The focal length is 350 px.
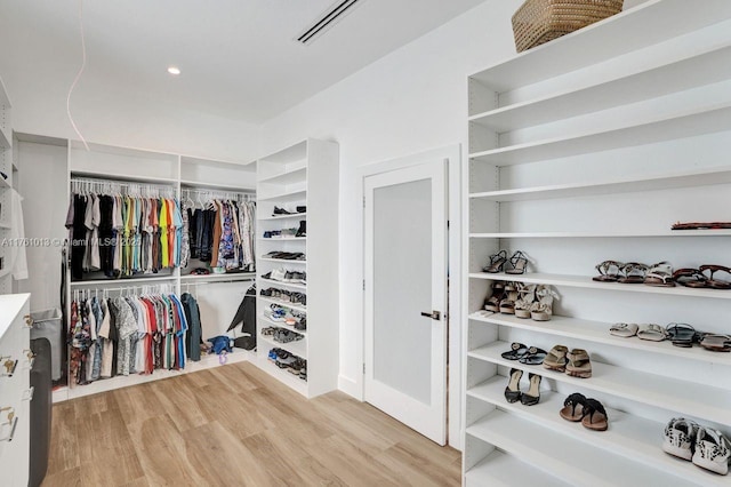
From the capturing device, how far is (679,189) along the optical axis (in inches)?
60.9

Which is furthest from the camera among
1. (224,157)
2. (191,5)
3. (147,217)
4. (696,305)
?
(224,157)

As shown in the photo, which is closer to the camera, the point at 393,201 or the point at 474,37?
the point at 474,37

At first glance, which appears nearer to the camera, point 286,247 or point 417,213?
point 417,213

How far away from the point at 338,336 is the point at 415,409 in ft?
3.59

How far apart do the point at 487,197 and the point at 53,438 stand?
3.49m

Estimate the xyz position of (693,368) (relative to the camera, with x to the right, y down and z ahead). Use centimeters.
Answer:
(142, 54, 150)

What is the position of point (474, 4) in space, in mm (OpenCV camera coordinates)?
(709, -1555, 2248)

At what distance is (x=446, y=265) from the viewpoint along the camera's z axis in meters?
2.46

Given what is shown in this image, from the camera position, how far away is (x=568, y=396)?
1.83 m

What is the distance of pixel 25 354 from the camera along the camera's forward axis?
5.16 feet

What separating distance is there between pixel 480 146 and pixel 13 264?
3.59 m

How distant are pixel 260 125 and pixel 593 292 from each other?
4.41 meters

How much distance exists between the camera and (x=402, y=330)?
281 centimetres

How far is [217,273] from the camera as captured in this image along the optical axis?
167 inches

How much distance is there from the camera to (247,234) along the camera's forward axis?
433cm

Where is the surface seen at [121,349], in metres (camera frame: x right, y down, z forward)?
(-2.43, 1.05, 3.44)

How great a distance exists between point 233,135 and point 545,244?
4.10m

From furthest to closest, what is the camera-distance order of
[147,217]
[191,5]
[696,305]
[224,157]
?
[224,157] > [147,217] > [191,5] > [696,305]

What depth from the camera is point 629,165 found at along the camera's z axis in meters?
1.66

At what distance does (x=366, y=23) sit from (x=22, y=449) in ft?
10.0

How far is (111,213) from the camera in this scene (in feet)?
11.3
